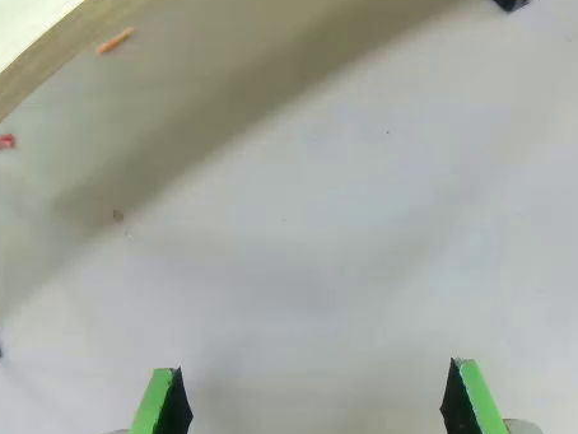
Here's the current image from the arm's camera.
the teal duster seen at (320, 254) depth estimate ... not in this picture
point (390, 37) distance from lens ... 9.7 inches
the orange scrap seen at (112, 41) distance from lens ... 10.1 inches
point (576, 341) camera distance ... 8.3 inches
